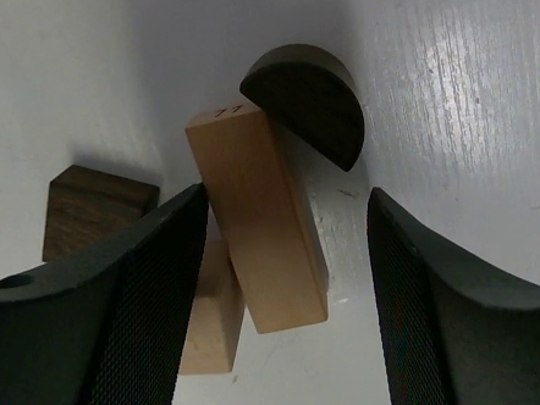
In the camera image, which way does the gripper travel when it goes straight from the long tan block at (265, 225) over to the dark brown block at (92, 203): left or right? Left
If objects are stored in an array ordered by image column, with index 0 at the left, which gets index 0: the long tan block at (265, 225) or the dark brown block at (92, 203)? The dark brown block
